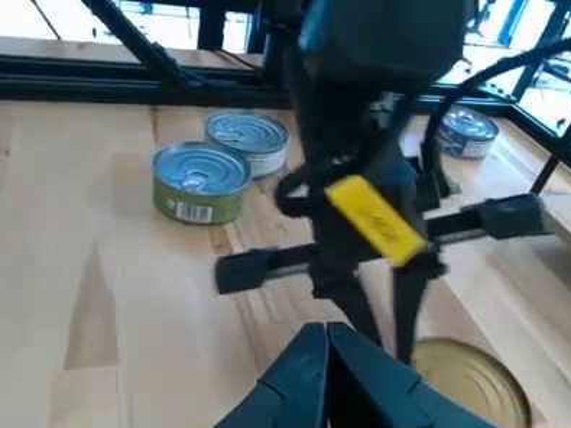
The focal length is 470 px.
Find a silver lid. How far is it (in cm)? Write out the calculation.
Location: (198, 167)
Endpoints: (155, 168), (249, 168)
Size in the image = 249 - 155 = 94 px
True size ≈ 8.2 cm
Distance from the camera = focal length · true size / size in the image = 470 · 8.2 / 94 = 41.0 cm
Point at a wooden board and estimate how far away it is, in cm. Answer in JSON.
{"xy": [61, 334], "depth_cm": 29.5}
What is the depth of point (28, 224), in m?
0.362
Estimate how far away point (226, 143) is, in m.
0.450
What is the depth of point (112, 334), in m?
0.302
